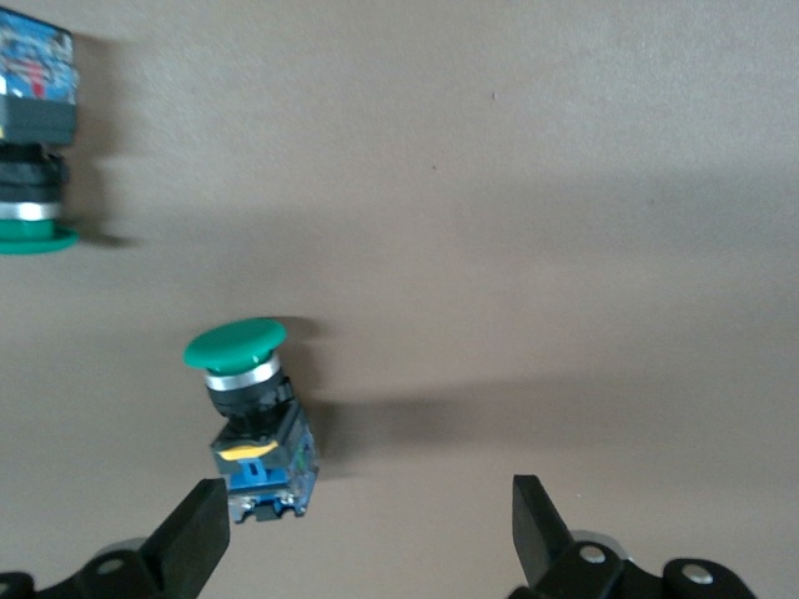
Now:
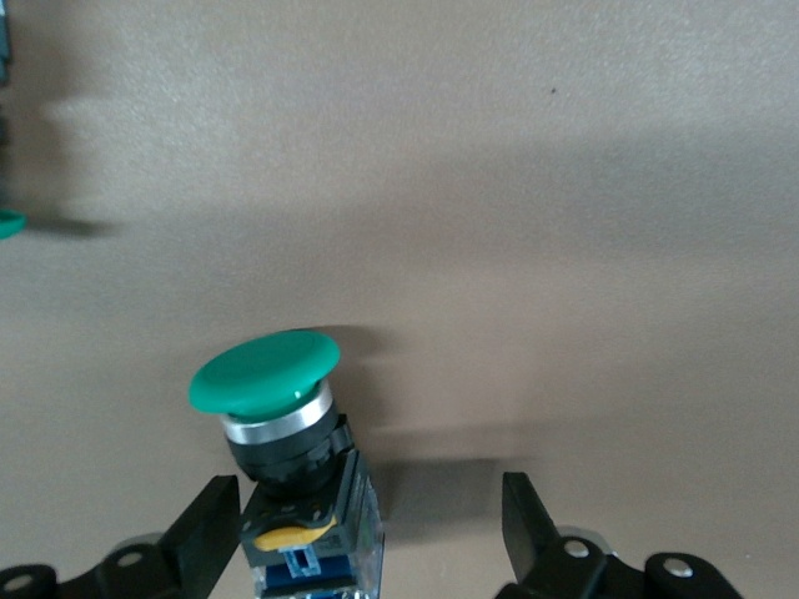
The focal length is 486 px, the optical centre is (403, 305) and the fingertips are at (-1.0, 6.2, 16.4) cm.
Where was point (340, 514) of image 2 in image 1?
[280, 439]
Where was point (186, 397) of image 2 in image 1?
[180, 357]
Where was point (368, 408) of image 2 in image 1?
[308, 375]
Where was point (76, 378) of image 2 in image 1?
[101, 344]
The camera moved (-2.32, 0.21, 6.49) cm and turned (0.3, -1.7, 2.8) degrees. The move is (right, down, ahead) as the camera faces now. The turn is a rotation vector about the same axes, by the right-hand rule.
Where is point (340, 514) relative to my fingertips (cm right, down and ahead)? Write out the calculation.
Match in image 1: (280, 439)
Lens distortion: small
Without the rotation = (280, 439) rotated by (-0.3, 1.7, -2.8) degrees = (302, 446)
Parallax in y = 446 - 514 = -68 px
Pixels from centre = 446 - 305 = 141 px
Depth = (focal length × move down - pixels from centre × move ahead) / parallax = (486 × 0.21 - 141 × 6.49) / (-68) = (102.06 - 915.09) / (-68) = -813.03 / (-68) = 12.0 cm
Right of the camera = (x - centre x) × depth / focal length = (340 - 403) × 12.0 / 486 = -1.6 cm
Down from the camera = (y - centre y) × depth / focal length = (514 - 305) × 12.0 / 486 = 5.2 cm
Offset = (right, down, depth) - fingertips = (-1.6, 5.2, 12.0) - (-1.0, 6.2, 16.4) = (-0.6, -1.0, -4.4) cm
Would closing now pinch that exact spot? maybe
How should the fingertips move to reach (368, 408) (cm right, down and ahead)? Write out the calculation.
Match in image 1: (308, 375)
Lens distortion: small
Without the rotation = (308, 375) rotated by (-0.3, 1.7, -2.8) degrees = (326, 381)
Parallax in x = 326 - 368 = -42 px
Pixels from centre = 326 - 403 = -77 px
Depth = (focal length × move right - pixels from centre × move ahead) / parallax = (486 × (-2.32) - (-77) × 6.49) / (-42) = (-1127.52 - (-499.73)) / (-42) = -627.79 / (-42) = 14.9 cm
Right of the camera = (x - centre x) × depth / focal length = (368 - 403) × 14.9 / 486 = -1.1 cm
Down from the camera = (y - centre y) × depth / focal length = (408 - 305) × 14.9 / 486 = 3.2 cm
Offset = (right, down, depth) - fingertips = (-1.1, 3.2, 14.9) - (-1.0, 6.2, 16.4) = (-0.1, -3.0, -1.5) cm
Would closing now pinch that exact spot? no
